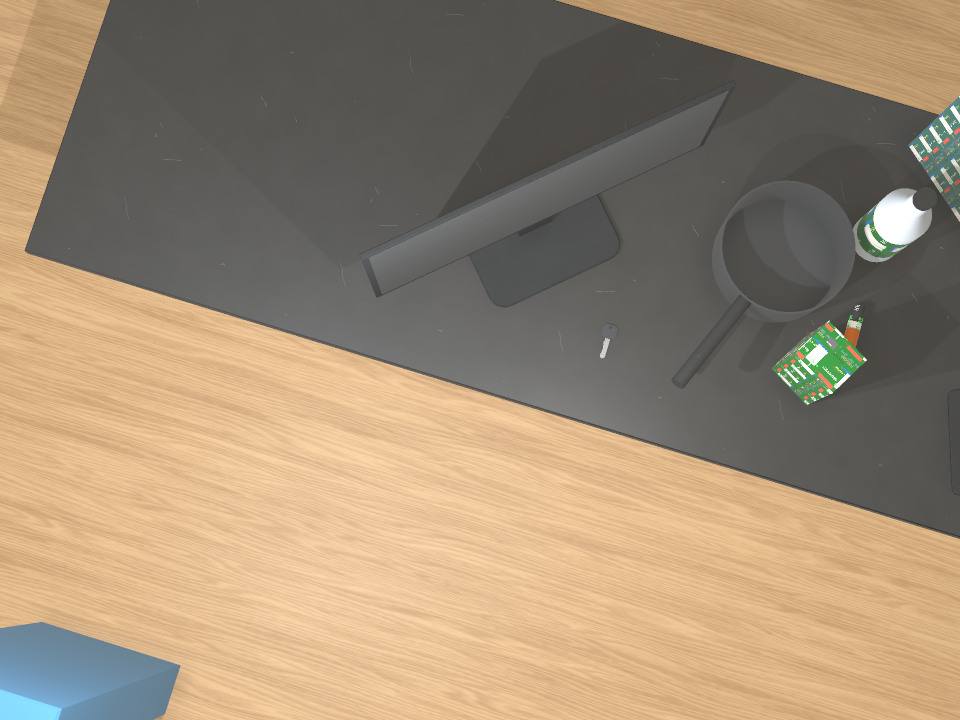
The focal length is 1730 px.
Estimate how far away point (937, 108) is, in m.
3.440
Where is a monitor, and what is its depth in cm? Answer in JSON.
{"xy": [533, 207], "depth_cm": 240.8}
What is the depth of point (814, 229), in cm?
266.2
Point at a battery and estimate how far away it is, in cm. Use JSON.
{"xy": [854, 323], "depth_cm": 262.8}
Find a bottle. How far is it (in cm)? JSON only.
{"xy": [894, 223], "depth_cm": 245.5}
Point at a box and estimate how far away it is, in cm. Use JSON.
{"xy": [819, 363], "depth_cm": 244.4}
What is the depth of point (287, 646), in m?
3.319
